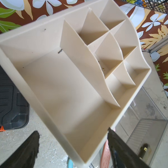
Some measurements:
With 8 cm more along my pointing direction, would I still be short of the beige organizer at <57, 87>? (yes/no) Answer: No.
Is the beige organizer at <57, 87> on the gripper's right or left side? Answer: Left, that's it.
